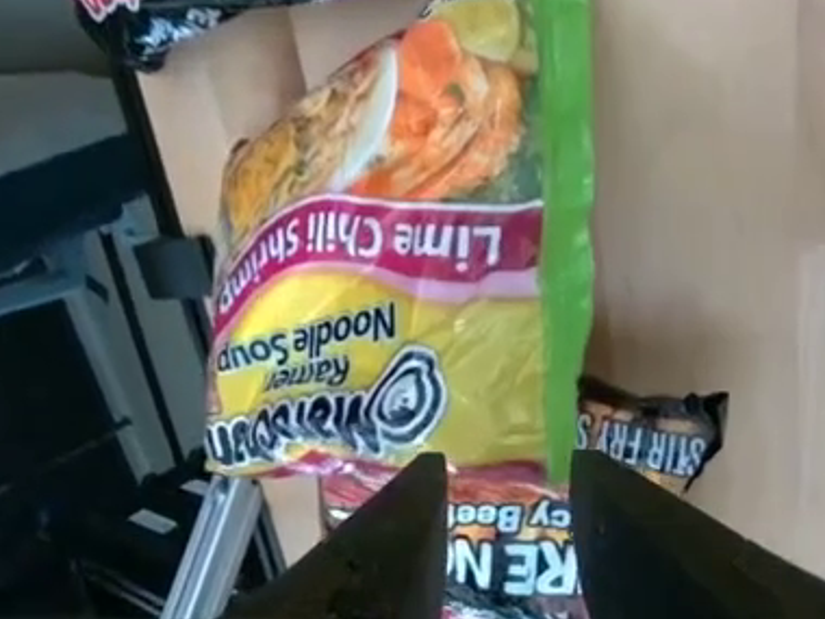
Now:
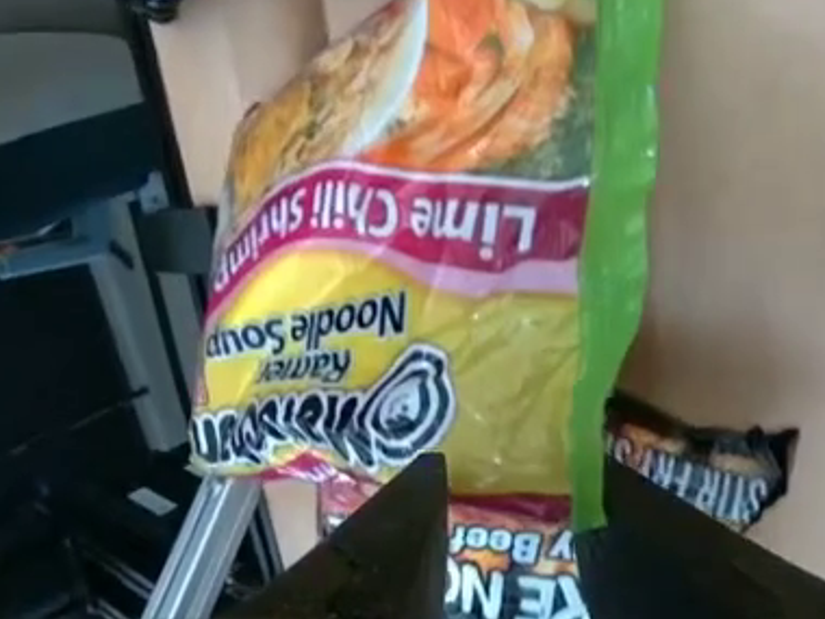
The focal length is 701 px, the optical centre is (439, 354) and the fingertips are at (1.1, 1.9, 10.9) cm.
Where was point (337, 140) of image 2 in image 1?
[325, 176]
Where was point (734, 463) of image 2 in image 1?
[676, 425]
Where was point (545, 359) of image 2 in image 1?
[517, 350]
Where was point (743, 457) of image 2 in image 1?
[683, 419]
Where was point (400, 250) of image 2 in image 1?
[387, 268]
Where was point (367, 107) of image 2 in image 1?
[350, 147]
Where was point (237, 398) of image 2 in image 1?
[248, 406]
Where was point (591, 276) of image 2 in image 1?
[550, 281]
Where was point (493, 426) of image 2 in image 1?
[479, 408]
